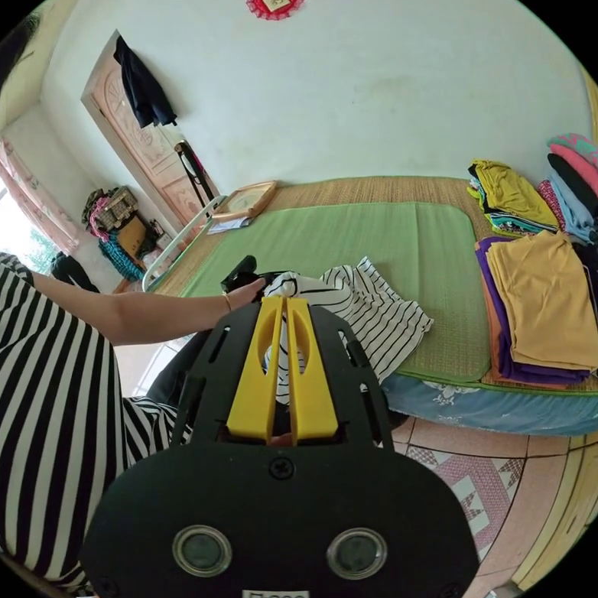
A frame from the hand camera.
- The surface at 272,210 vs the surface at 401,245: is the first one farther from the camera?
- yes
- How far away from the viewer does the surface at 138,148 sit in meters? Use a full sentence.
- The surface at 138,148 lies at roughly 1.507 m from the camera.
- Give me the range from the camera to the surface at 391,363. Measure in meters. Use a full sentence.
- The surface at 391,363 appears at a camera distance of 0.490 m.
- Can you tell how far the surface at 459,201 is from the camera in meters? Use a full sentence.
- The surface at 459,201 sits 0.780 m from the camera.
- What is the depth value of the surface at 359,325 in meters? Use a full sentence.
- The surface at 359,325 is at a depth of 0.583 m.
- Can you measure the surface at 138,148 to the surface at 391,363 in meters? Use a full sentence.
- distance from the surface at 138,148 to the surface at 391,363 is roughly 2.727 m
